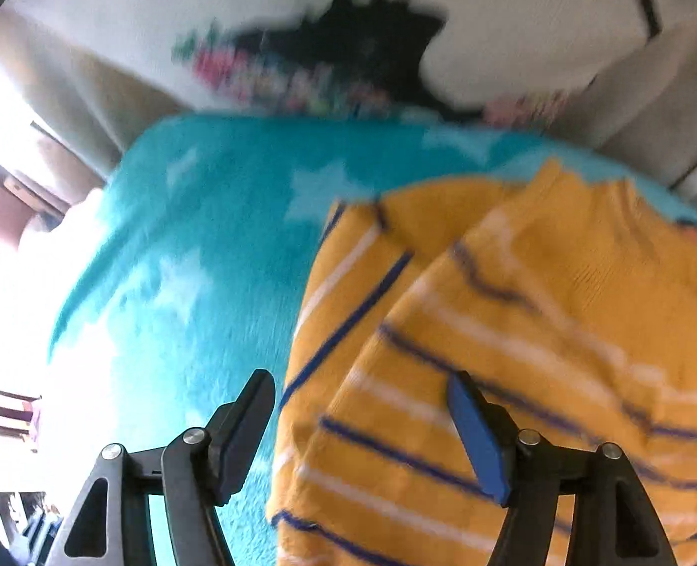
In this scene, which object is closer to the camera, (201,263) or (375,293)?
(375,293)

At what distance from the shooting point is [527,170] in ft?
0.586

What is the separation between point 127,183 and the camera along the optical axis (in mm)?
256

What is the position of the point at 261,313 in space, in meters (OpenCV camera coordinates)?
(-0.054, 0.018, 0.184)

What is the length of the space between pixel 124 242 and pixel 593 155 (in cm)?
41.0

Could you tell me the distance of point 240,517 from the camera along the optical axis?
14.5 cm

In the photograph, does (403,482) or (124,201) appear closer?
(403,482)

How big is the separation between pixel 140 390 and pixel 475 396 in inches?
8.94

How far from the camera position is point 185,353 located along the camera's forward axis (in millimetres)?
187

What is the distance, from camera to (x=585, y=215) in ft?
0.474

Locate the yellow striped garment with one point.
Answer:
(517, 349)

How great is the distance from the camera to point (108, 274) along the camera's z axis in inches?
8.60

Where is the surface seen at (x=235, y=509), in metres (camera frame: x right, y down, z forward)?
(-0.074, 0.143, 0.147)

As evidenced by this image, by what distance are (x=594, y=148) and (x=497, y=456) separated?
281 millimetres

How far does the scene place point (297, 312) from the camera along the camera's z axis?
0.589 ft

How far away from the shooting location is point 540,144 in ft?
0.603

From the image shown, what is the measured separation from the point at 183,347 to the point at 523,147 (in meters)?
0.283

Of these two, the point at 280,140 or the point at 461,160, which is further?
the point at 280,140
